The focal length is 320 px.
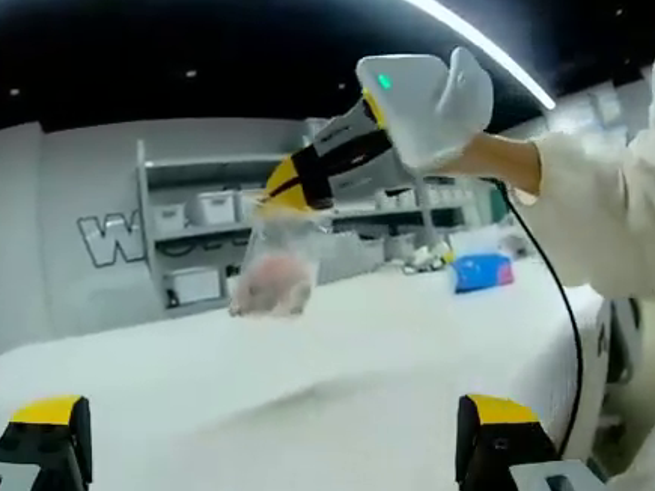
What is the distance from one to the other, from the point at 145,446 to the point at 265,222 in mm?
211

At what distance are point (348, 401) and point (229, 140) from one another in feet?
11.057

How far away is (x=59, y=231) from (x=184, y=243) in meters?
1.173

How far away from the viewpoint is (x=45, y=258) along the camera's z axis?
1.874 metres

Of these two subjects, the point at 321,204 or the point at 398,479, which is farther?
the point at 321,204

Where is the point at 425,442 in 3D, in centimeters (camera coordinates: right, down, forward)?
(6.4, 11.5, 16.0)

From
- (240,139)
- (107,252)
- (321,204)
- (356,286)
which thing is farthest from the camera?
(240,139)

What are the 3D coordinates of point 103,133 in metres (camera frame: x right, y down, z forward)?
(-2.073, -1.123, 2.357)

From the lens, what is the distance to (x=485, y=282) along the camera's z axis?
586mm

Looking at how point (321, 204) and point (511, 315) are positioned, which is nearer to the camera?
point (321, 204)

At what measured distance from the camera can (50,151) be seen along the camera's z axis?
1.992m

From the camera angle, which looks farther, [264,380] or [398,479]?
[264,380]

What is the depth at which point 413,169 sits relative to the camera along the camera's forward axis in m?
0.202

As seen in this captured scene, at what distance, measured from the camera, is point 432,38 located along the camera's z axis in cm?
279.8

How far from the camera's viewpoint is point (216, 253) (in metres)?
2.850

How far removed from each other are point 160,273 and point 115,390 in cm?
247.4

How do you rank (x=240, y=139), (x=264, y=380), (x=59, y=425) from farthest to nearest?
(x=240, y=139), (x=264, y=380), (x=59, y=425)

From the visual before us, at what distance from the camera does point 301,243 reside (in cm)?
27.0

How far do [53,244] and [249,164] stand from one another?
188.1cm

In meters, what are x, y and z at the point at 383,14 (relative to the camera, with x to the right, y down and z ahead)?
(0.619, -2.142, 2.387)

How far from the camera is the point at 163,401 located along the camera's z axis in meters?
0.275

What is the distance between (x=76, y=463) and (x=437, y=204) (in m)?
4.183

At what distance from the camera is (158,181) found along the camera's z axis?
2374mm
